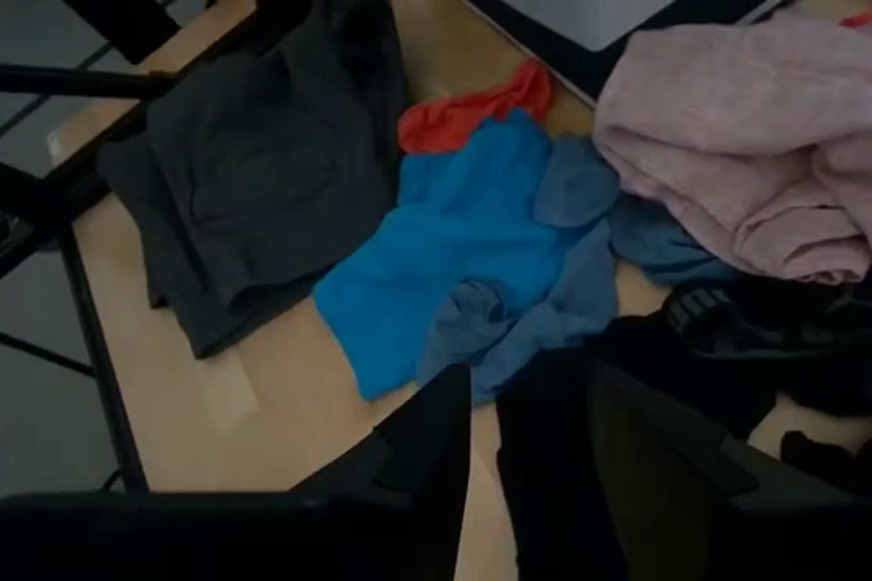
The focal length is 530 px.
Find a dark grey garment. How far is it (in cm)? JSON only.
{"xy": [254, 178], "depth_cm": 49.5}
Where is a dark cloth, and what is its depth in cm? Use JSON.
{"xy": [569, 549], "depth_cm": 32.0}
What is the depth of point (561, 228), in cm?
38.1
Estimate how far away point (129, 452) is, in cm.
46.1
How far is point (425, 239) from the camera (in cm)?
39.0
